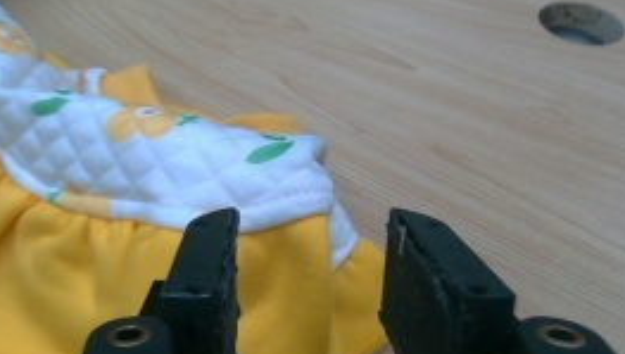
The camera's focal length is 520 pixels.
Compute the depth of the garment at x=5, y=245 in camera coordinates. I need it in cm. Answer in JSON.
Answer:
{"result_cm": 17.5}
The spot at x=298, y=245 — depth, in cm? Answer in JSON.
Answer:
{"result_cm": 13.8}
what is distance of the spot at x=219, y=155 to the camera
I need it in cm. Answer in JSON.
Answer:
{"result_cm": 14.3}
